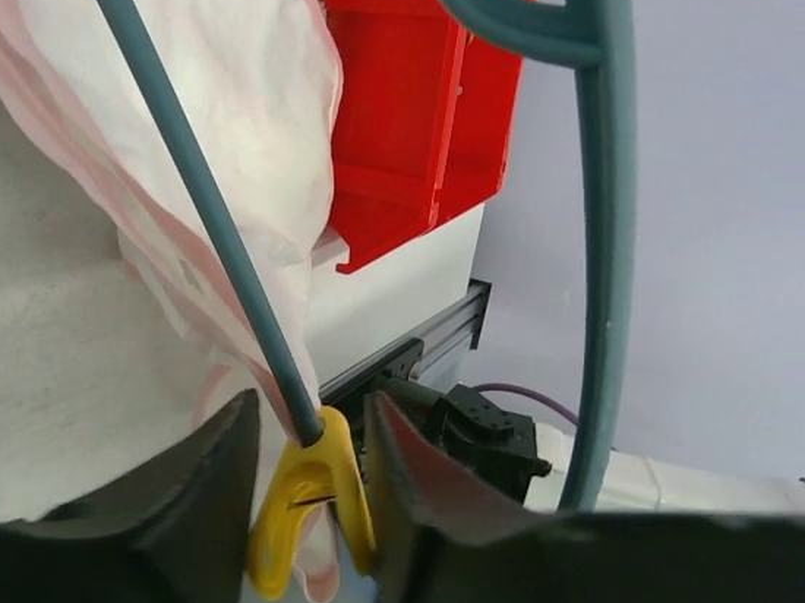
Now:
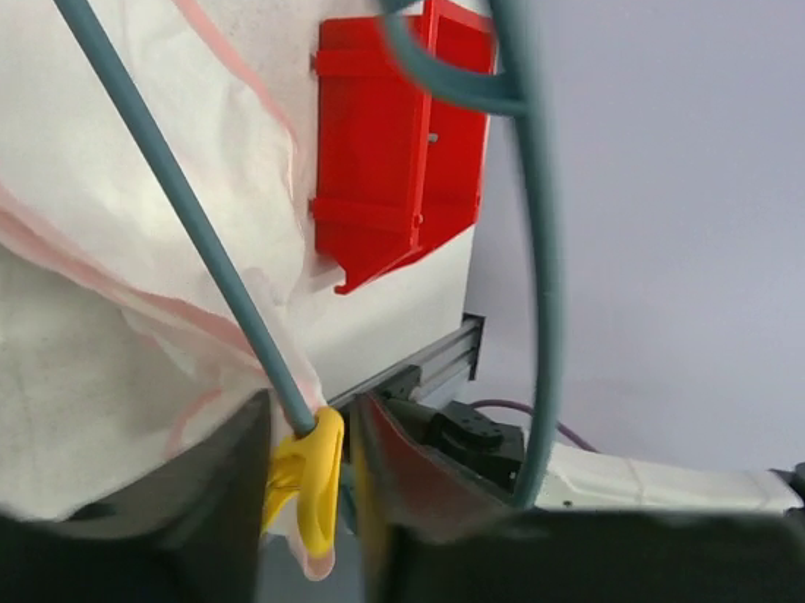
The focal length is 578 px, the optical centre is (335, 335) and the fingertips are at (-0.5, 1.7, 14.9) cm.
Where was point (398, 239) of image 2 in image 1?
[414, 214]
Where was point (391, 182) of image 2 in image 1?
[410, 147]
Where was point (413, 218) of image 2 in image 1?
[434, 192]
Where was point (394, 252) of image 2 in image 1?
[407, 229]
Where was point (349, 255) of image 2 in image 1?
[354, 229]
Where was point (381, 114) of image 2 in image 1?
[404, 64]
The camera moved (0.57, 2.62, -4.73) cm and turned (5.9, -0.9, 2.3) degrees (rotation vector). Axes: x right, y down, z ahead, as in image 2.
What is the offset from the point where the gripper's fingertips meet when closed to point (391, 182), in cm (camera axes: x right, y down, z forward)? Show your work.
Match in image 1: (410, 147)
Lens distortion: small
Without the rotation = (410, 147) rotated by (-5.9, 0.9, -2.3) degrees = (411, 208)
Parallax in y = 208 − 182 = 26 px
Pixels from centre = 208 − 335 = -127 px
Depth = (focal length × move down − pixels from centre × move ahead) / parallax = (578 × 2.62 − (-127) × (-4.73)) / 26 = (1514.36 − 600.71) / 26 = 913.65 / 26 = 35.1 cm
Right of the camera = (x − centre x) × depth / focal length = (391 − 335) × 35.1 / 578 = 3.4 cm
Down from the camera = (y − centre y) × depth / focal length = (182 − 335) × 35.1 / 578 = -9.3 cm
From the fingertips = (right, down, depth) − fingertips = (3.4, -9.3, 35.1) − (-0.5, 1.7, 14.9) = (3.9, -11.0, 20.2) cm
If I closed now, would that point be between the fingertips? no
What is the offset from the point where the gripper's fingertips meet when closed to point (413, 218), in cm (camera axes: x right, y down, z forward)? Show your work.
Match in image 1: (434, 192)
Lens distortion: small
Without the rotation = (434, 192) rotated by (-5.9, 0.9, -2.3) degrees = (437, 250)
Parallax in y = 250 − 218 = 32 px
Pixels from centre = 250 − 335 = -85 px
Depth = (focal length × move down − pixels from centre × move ahead) / parallax = (578 × 2.62 − (-85) × (-4.73)) / 32 = (1514.36 − 402.05) / 32 = 1112.31 / 32 = 34.8 cm
Right of the camera = (x − centre x) × depth / focal length = (413 − 335) × 34.8 / 578 = 4.7 cm
Down from the camera = (y − centre y) × depth / focal length = (218 − 335) × 34.8 / 578 = -7.0 cm
From the fingertips = (right, down, depth) − fingertips = (4.7, -7.0, 34.8) − (-0.5, 1.7, 14.9) = (5.2, -8.7, 19.9) cm
If I closed now, would that point be between the fingertips? no
